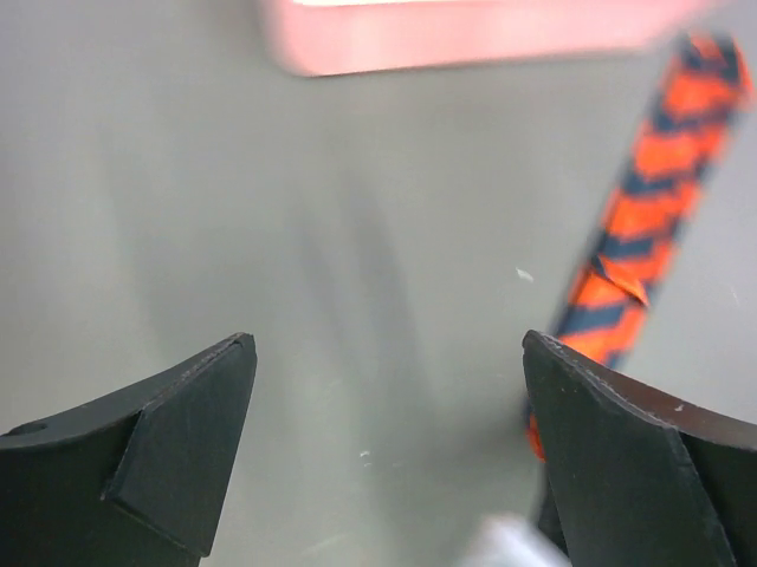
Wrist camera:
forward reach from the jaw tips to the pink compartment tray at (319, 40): 185 mm.
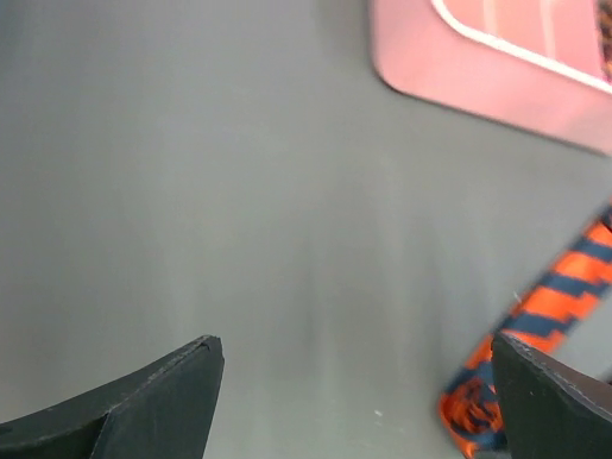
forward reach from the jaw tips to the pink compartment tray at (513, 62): 234 mm.
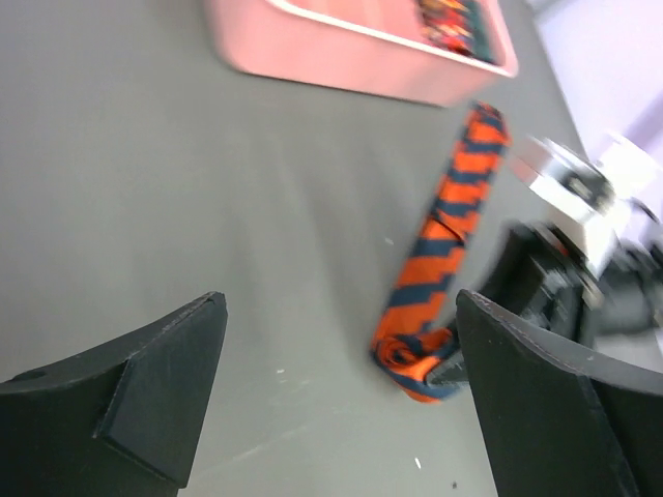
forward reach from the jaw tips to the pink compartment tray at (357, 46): 248 mm.
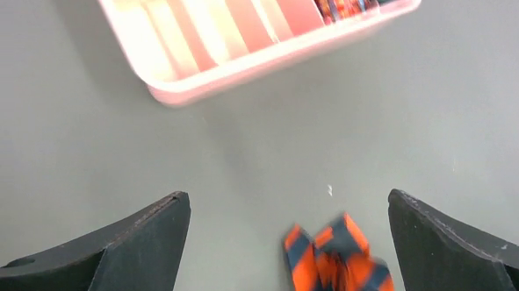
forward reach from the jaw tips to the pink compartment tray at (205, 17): 259 mm.
